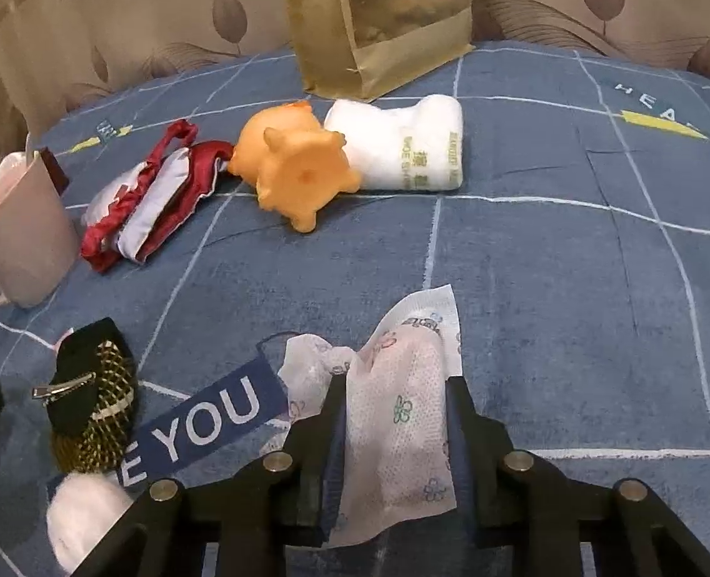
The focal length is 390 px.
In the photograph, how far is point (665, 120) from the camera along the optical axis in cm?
21.1

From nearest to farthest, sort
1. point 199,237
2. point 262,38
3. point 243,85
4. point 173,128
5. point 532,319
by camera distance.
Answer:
point 532,319, point 199,237, point 173,128, point 243,85, point 262,38

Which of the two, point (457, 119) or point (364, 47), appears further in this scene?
point (364, 47)

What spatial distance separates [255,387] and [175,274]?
0.09m

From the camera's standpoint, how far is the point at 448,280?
157 mm

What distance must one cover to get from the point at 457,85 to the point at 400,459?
27.9cm

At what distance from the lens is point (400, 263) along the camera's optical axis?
167 mm

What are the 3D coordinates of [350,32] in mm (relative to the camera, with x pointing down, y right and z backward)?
(-179, -8, -227)

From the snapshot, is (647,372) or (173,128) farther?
(173,128)

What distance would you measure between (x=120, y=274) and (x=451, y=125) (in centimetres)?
20.6

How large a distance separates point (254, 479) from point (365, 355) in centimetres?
5.9

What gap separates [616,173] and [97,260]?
12.41 inches

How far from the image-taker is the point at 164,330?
17.0 cm

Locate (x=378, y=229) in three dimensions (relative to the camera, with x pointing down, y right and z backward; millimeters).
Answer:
(-29, 11, -183)

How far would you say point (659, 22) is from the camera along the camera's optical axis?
0.24 meters

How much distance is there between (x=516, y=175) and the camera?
0.19 m

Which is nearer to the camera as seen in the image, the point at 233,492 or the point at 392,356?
the point at 233,492

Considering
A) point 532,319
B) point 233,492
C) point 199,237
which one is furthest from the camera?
point 199,237

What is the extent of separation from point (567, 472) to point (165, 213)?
234 mm

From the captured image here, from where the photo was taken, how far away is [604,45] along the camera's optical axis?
298 millimetres

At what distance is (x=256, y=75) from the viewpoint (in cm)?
36.0

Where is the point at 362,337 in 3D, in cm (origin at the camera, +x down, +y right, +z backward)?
(1.9, 0.3, -14.9)

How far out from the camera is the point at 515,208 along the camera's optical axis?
0.577 ft
